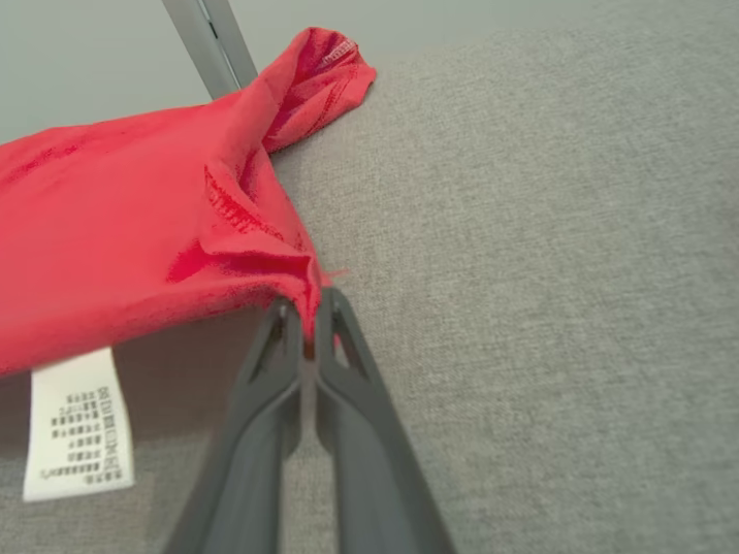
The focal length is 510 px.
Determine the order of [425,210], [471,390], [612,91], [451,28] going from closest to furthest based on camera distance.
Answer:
[471,390], [425,210], [612,91], [451,28]

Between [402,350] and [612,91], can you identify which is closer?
[402,350]

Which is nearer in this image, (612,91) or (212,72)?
(612,91)

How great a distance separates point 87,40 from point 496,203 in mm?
607

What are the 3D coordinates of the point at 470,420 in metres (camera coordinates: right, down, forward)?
(0.026, 0.038, 0.141)

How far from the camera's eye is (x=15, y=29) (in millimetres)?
556

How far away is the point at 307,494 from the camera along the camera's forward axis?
13.6 cm

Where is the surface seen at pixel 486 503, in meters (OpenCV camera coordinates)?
(0.027, 0.054, 0.127)

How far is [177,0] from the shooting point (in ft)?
1.83

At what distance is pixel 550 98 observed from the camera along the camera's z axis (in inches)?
9.35

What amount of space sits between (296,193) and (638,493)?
166 mm

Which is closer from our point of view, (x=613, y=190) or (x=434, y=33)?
(x=613, y=190)

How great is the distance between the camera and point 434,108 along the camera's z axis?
25.7cm

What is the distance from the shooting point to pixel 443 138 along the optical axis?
23.3 cm

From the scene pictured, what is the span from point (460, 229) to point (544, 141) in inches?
2.31

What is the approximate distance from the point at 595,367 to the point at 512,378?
0.02 meters

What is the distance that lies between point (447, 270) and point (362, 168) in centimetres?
7.7

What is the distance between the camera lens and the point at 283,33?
0.60m

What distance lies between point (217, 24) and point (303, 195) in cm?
47.6

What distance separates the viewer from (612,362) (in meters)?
0.14

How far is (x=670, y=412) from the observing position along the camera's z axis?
0.437 ft

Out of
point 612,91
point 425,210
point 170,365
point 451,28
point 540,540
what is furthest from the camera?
point 451,28

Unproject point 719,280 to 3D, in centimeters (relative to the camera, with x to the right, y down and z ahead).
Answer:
(9.6, 0.1, 15.5)
